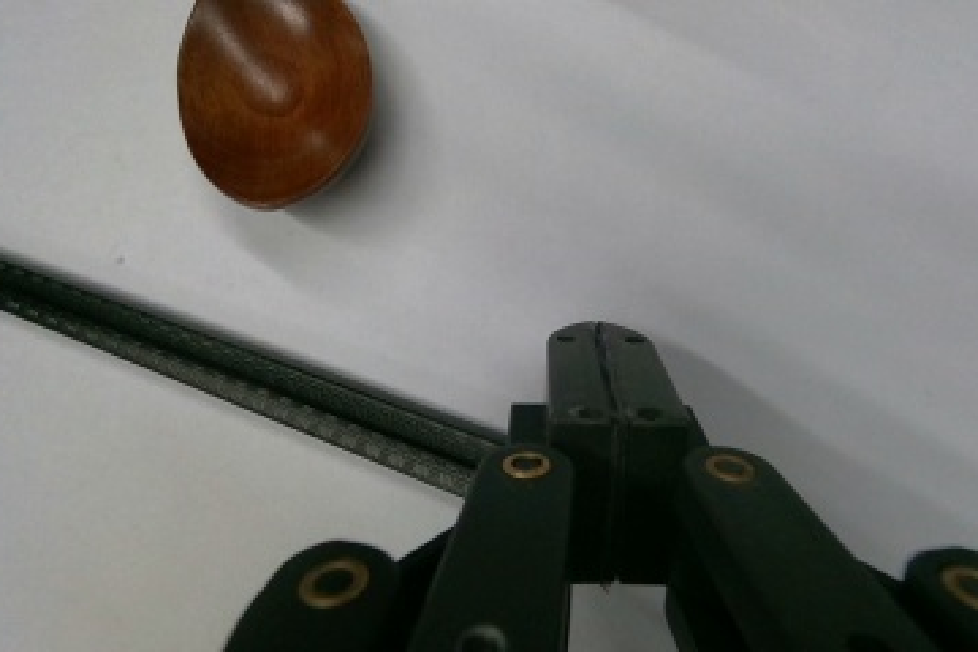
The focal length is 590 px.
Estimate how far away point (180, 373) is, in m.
0.12
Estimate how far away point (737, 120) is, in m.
0.12
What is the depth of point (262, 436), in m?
0.11
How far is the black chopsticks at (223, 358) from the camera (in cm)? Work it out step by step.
Physical size ≈ 1.1 cm
Edge pixels: (211, 391), (231, 338)
Size in the image = sqrt((231 - 211)^2 + (391 - 338)^2) = 57 px
Distance = focal length * physical size / size in the image = 590 * 1.1 / 57 = 11.4 cm
